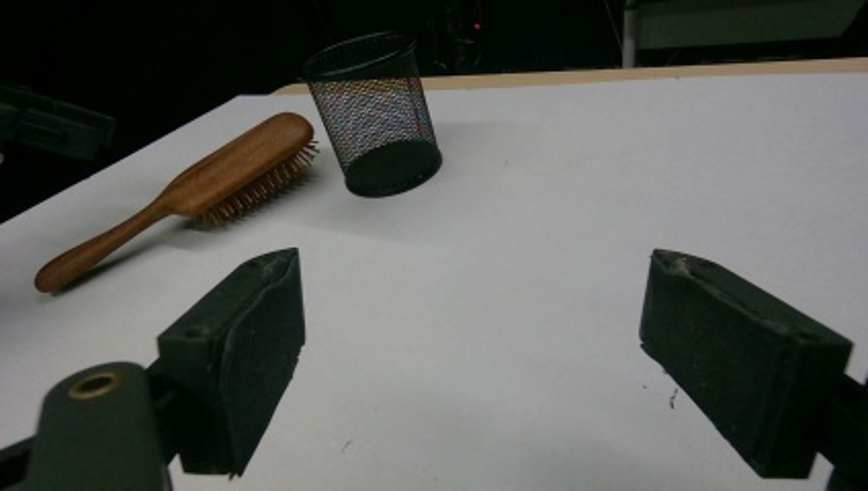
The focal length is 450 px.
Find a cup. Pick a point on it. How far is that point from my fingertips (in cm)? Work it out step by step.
Where the fingertips would meet: at (468, 270), depth ≈ 11.2 cm
Cup: at (359, 76), depth ≈ 28.6 cm
Ahead = object depth - fingertip depth = 28.6 - 11.2 = 17.4 cm
Right of the fingertips ≈ -5.6 cm
Down from the fingertips ≈ -11.5 cm
Straight-line distance = sqrt(ahead^2 + right^2 + down^2) = sqrt(17.4^2 + (-5.6)^2 + (-11.5)^2) = 21.6 cm
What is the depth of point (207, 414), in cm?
6.3
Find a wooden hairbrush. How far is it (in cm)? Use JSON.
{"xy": [261, 162], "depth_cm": 35.2}
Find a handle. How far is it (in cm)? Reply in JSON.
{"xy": [70, 264], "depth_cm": 33.2}
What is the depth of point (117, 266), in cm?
35.1
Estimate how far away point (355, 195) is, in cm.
35.6
